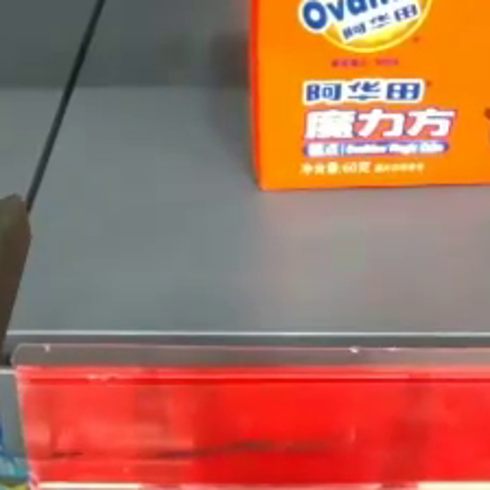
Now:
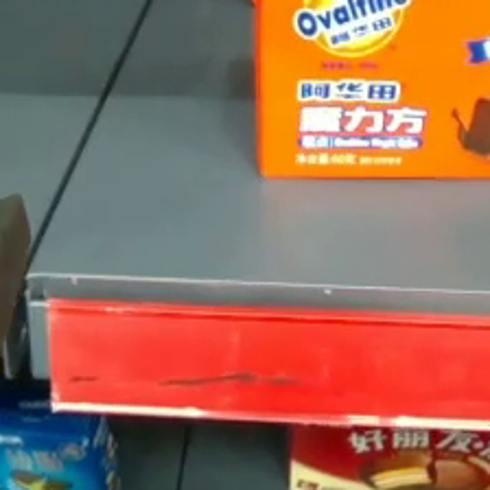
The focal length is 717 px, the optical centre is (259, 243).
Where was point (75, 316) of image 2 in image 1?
[51, 385]
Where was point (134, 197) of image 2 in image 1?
[112, 226]
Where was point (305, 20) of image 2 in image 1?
[312, 11]
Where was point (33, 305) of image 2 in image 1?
[2, 372]
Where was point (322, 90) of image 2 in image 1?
[332, 92]
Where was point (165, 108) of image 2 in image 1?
[141, 104]
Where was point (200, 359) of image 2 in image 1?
[201, 428]
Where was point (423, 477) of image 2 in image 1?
hidden
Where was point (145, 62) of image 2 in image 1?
[114, 44]
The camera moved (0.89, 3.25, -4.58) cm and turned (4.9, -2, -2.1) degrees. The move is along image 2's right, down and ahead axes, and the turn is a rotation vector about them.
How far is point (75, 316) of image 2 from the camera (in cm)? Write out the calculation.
In image 1: (51, 385)
Lens distortion: small
Without the rotation = (51, 385) rotated by (-4.9, 2, 2.1) degrees = (68, 441)
Parallax in y = 441 − 316 = 125 px
Pixels from centre = 441 − 243 = 198 px
Depth = (focal length × move down − pixels from centre × move ahead) ÷ parallax = (717 × 3.25 − 198 × (-4.58)) ÷ 125 = (2330.25 − (-906.84)) ÷ 125 = 3237.09 ÷ 125 = 25.9 cm
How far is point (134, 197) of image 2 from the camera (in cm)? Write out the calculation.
In image 1: (112, 226)
Lens distortion: small
Without the rotation = (112, 226) rotated by (-4.9, 2, 2.1) degrees = (137, 282)
Parallax in y = 282 − 197 = 85 px
Pixels from centre = 282 − 243 = 39 px
Depth = (focal length × move down − pixels from centre × move ahead) ÷ parallax = (717 × 3.25 − 39 × (-4.58)) ÷ 85 = (2330.25 − (-178.62)) ÷ 85 = 2508.87 ÷ 85 = 29.5 cm
